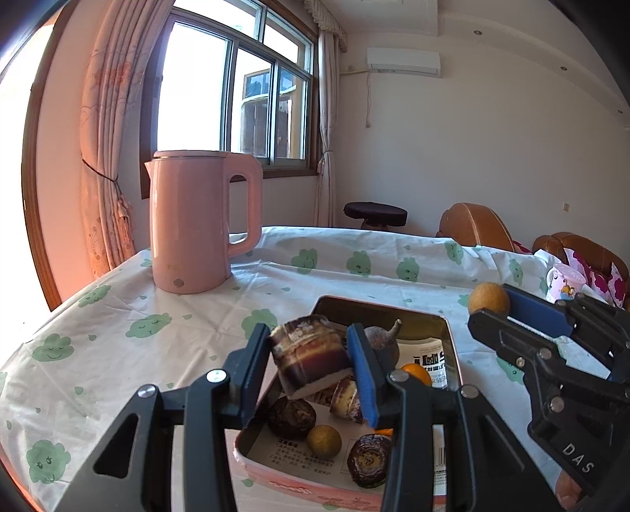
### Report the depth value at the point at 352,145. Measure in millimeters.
2325 millimeters

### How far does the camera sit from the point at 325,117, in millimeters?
1977 millimeters

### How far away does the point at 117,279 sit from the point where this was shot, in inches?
12.1 inches

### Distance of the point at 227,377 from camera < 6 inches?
yes

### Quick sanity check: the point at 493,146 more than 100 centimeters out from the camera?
yes

